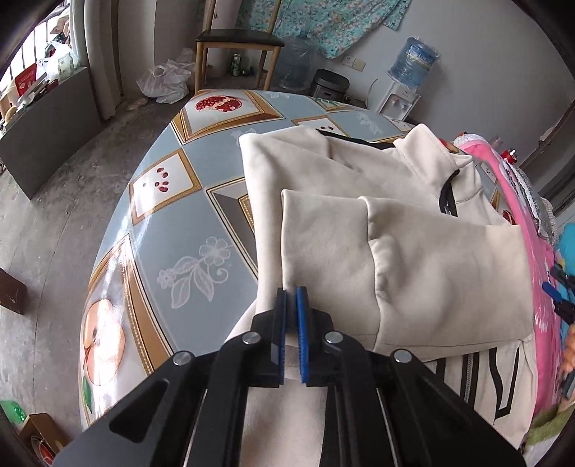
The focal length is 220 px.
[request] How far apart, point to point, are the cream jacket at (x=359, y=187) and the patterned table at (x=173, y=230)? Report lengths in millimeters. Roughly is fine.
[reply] 169 millimetres.
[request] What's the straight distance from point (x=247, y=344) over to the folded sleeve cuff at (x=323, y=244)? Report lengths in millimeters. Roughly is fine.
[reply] 91 millimetres.
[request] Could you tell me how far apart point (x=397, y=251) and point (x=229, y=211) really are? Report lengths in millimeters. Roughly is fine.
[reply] 139 millimetres.
